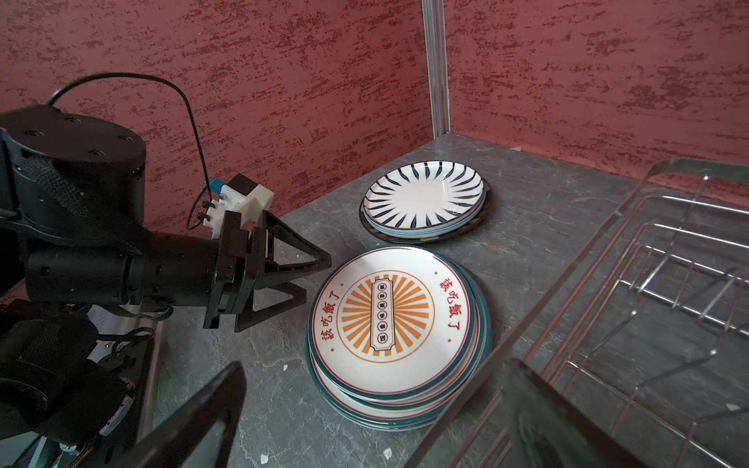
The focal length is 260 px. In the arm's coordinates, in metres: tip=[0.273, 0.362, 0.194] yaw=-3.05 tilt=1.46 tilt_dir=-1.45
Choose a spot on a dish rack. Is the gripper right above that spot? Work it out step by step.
Dish rack: pixel (636, 340)
Going straight down, the gripper lands: below the image
Gap right in the image ≈ 0.213 m
Gap up in the image ≈ 0.096 m
Image right, in the arm's axes = (cos(yaw), sin(yaw)) = (cos(-3.05), sin(-3.05)) = (-0.996, -0.091)
Image up, in the arm's axes = (-sin(yaw), cos(yaw)) = (0.091, -0.996)
Move = gap right · image right + gap up · image up = 0.213 · (-0.996, -0.091) + 0.096 · (0.091, -0.996) = (-0.203, -0.115) m
New position = tip + move = (0.273, 0.362) + (-0.203, -0.115) = (0.070, 0.247) m
Distance to move = √((-0.203)² + (-0.115)²) = 0.233 m
Lined up (within 0.02 m)? 0.233 ≥ 0.02, so no
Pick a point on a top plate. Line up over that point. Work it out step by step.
Top plate: pixel (425, 194)
Going straight down, the gripper lands: below the image
Gap right in the image ≈ 0.073 m
Gap up in the image ≈ 0.365 m
Image right, in the arm's axes = (cos(yaw), sin(yaw)) = (cos(-3.05), sin(-3.05)) = (-0.996, -0.091)
Image up, in the arm's axes = (-sin(yaw), cos(yaw)) = (0.091, -0.996)
Move = gap right · image right + gap up · image up = 0.073 · (-0.996, -0.091) + 0.365 · (0.091, -0.996) = (-0.039, -0.370) m
New position = tip + move = (0.273, 0.362) + (-0.039, -0.370) = (0.234, -0.008) m
Distance to move = √((-0.039)² + (-0.370)²) = 0.372 m
Lined up before moving (within 0.02 m)? 0.372 ≥ 0.02, so no
